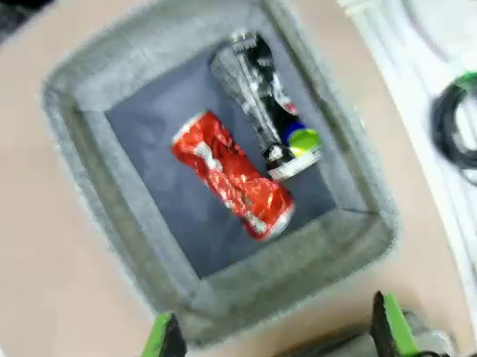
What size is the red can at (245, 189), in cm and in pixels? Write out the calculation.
Physical size ≈ 12.4 cm
Edges: (184, 125), (283, 228)
Size in the image = √((283 − 184)² + (228 − 125)²) = 143 px
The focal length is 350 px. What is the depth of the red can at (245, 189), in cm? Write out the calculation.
Depth = focal length × physical size ÷ size in the image = 350 × 12.4 ÷ 143 = 30.3 cm
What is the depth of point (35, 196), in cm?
34.1
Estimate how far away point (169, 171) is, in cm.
33.3
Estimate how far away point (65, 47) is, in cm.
31.3
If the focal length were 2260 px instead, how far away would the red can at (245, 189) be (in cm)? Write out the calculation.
Depth = focal length × physical size ÷ size in the image = 2260 × 12.4 ÷ 143 = 196.0 cm
